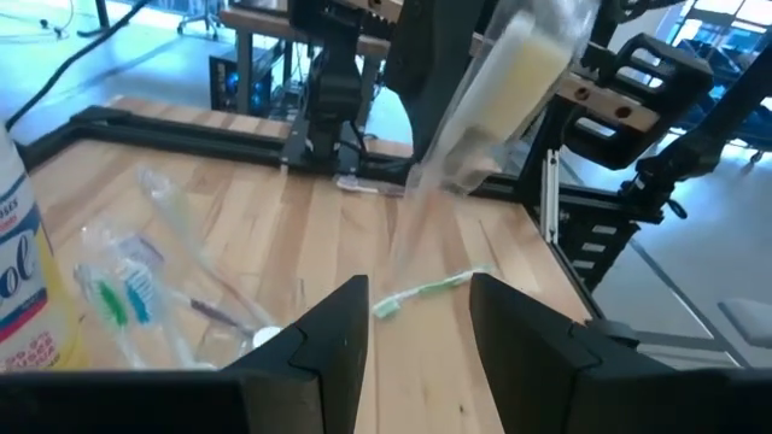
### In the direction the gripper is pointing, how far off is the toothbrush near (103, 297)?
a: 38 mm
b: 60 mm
b

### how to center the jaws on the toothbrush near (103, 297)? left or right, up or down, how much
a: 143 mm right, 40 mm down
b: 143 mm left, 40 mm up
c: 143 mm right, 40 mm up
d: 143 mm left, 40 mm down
d

